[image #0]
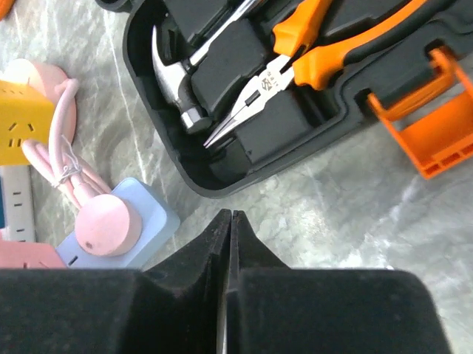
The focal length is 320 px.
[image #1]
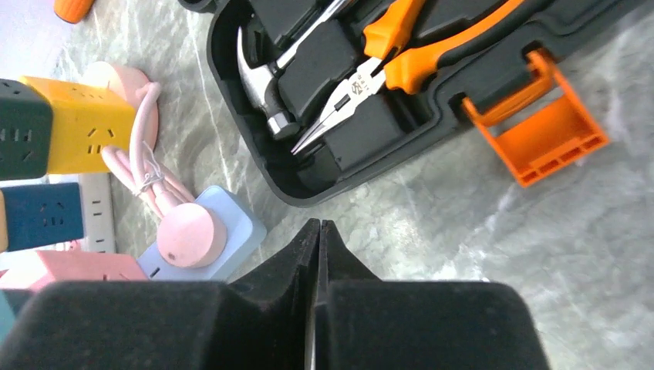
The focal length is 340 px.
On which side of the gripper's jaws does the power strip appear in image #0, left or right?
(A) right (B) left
(B) left
